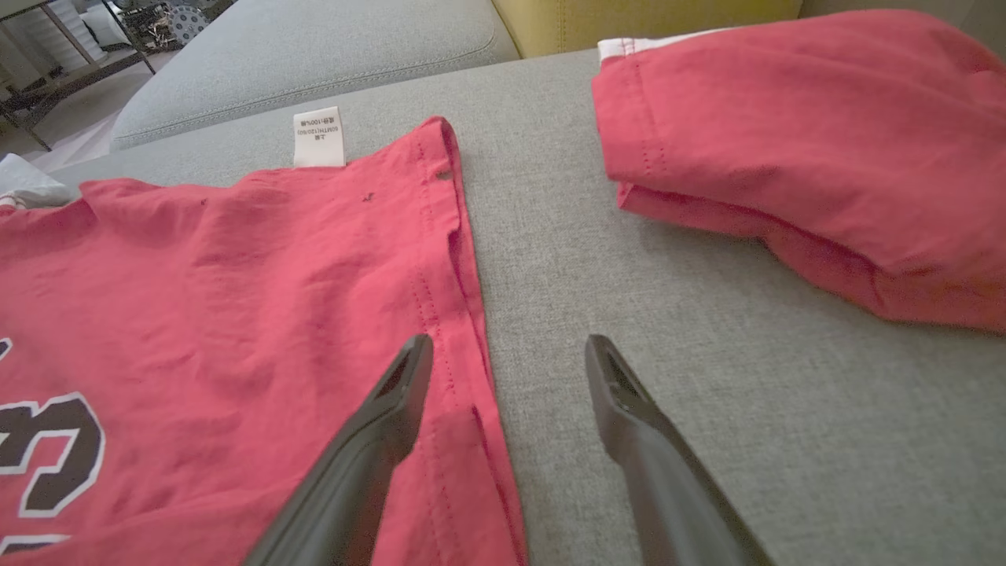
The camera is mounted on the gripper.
**Question:** Identify whichever of the white care label near (318,137) and the jersey near (236,299) lies farther from the camera.
**Answer:** The white care label.

**Question:** Tell me how wide the white care label near (318,137) is.
**Answer:** 2.6 cm.

